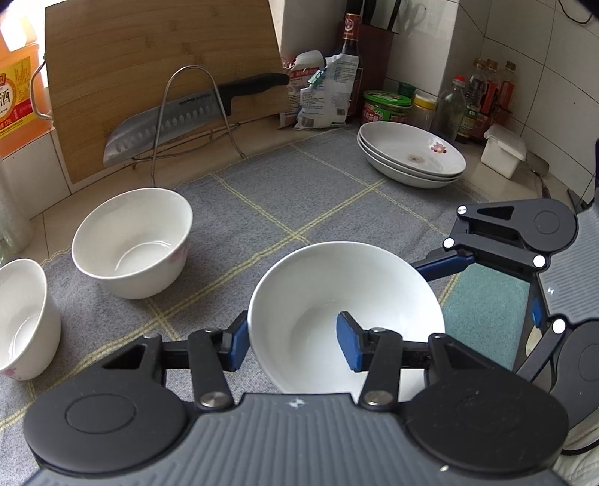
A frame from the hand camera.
Query: Tell me how far into the scene pixel [94, 272] sits, measured from the camera. Use centimetres. Use a full sentence.
Result: Pixel [94, 272] sits 18.0 centimetres from the camera.
Query: Tell me how far into the scene pixel [300, 91] sits, measured from the camera. Use centimetres. Use a full sentence.
Result: Pixel [300, 91] sits 43.4 centimetres from the camera.
Query: Tell me how far into the scene pixel [224, 90] sits, measured from the camera. Use centimetres. Use a full sentence.
Result: Pixel [224, 90] sits 31.3 centimetres from the camera.
Query: Tell me how far into the scene pixel [409, 311] sits, measured from the camera. Use centimetres. Use a full sentence.
Result: Pixel [409, 311] sits 15.4 centimetres from the camera.
Query: Tell me how far into the scene pixel [255, 100] sits, measured from the camera. Use centimetres. Use a full sentence.
Result: Pixel [255, 100] sits 36.3 centimetres from the camera.
